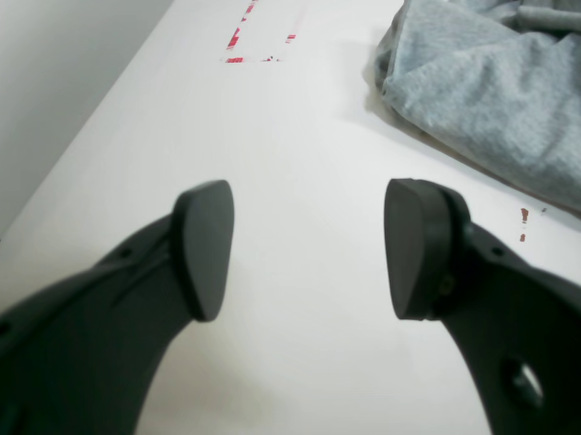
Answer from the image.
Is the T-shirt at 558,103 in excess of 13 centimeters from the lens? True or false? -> True.
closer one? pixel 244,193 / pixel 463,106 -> Pixel 463,106.
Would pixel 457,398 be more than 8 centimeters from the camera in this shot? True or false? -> True.
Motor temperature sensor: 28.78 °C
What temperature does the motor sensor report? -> 28.78 °C
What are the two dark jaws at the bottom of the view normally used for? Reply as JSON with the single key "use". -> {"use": "gripping and picking up objects"}
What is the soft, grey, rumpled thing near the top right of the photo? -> It is a piece of grey fabric, possibly a garment.
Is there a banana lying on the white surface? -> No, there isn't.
